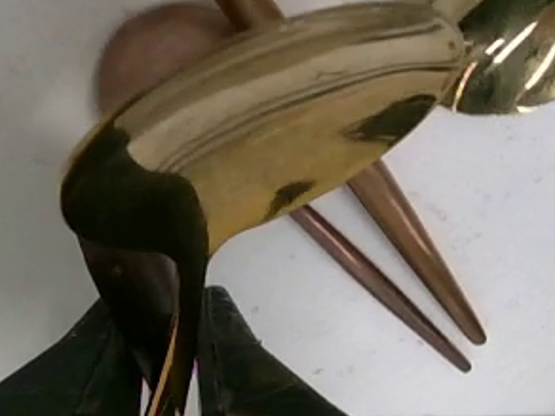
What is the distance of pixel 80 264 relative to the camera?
15.1 cm

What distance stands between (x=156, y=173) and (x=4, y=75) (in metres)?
0.038

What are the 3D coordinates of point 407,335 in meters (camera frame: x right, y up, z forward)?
(0.031, -0.031, 0.183)

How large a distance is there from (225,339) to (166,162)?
27 mm

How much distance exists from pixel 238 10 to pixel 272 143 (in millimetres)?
23

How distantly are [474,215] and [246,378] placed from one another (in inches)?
3.30

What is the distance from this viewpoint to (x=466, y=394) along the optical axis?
0.202 m

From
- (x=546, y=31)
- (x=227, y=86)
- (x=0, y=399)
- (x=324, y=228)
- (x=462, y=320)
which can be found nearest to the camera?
(x=0, y=399)

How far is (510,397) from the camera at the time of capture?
0.206 meters

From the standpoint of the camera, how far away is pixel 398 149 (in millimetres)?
147

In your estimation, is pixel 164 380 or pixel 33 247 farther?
pixel 33 247

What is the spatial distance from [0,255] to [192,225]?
0.056 m

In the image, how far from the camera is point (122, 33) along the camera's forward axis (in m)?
0.121

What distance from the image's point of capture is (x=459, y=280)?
173mm

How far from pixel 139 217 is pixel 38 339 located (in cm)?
7.0

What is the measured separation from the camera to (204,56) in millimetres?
109

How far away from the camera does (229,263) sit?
158 mm

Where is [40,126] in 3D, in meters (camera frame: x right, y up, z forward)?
(-0.042, 0.015, 0.129)

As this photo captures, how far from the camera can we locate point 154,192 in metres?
0.106

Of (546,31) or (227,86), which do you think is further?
(546,31)

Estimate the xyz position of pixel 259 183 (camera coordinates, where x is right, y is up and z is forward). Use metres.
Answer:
(-0.003, 0.004, 0.111)

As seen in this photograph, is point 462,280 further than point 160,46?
Yes

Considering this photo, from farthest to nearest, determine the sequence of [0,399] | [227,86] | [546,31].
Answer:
[546,31]
[227,86]
[0,399]
